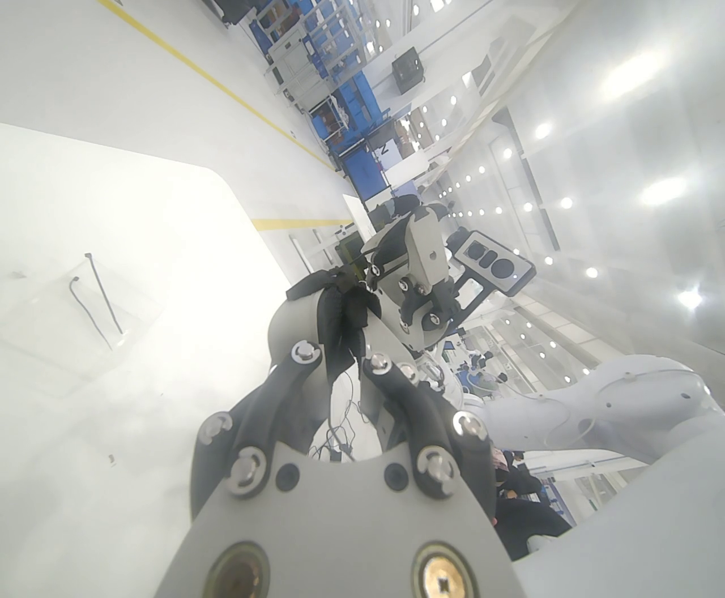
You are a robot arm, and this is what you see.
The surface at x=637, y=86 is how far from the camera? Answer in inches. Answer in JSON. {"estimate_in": 144.4}
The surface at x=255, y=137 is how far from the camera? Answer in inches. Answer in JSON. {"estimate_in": 105.8}
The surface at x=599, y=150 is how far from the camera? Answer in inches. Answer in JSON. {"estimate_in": 168.7}
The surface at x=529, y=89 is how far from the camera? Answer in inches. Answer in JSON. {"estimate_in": 194.4}
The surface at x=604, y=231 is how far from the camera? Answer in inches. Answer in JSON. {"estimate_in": 181.7}
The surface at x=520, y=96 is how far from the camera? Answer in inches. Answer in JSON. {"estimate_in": 202.2}
